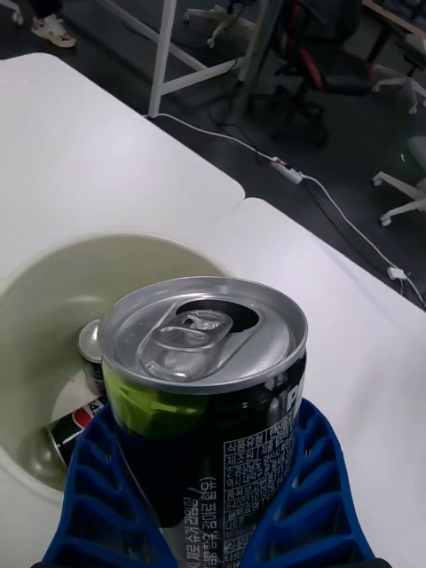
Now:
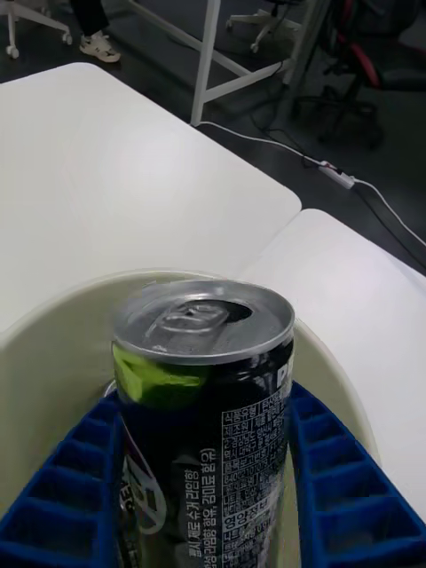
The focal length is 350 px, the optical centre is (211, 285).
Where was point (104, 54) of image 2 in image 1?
[58, 38]
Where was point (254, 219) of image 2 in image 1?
[203, 206]
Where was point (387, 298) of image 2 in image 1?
[313, 273]
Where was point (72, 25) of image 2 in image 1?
[23, 4]
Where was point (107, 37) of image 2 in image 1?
[61, 21]
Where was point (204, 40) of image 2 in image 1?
[161, 32]
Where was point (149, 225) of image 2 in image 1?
[110, 209]
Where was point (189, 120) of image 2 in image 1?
[147, 111]
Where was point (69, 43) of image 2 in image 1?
[20, 23]
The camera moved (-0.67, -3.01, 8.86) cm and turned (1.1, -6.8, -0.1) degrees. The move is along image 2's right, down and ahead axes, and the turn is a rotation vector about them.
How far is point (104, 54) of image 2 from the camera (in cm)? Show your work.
Same point in image 1: (58, 38)
Lens distortion: small
With the camera's turn undone = (58, 38) rotated by (-1.1, 6.8, 0.1) degrees = (107, 58)
Shift in y = 58 - 54 = 4 px, too small to triangulate
Depth ≈ 227.7 cm
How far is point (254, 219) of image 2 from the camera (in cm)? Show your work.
Same point in image 1: (203, 206)
Lens distortion: small
With the camera's turn undone = (203, 206) rotated by (-1.1, 6.8, 0.1) degrees = (245, 213)
Shift in x = 245 - 254 = -9 px, too small to triangulate
Depth ≈ 58.8 cm
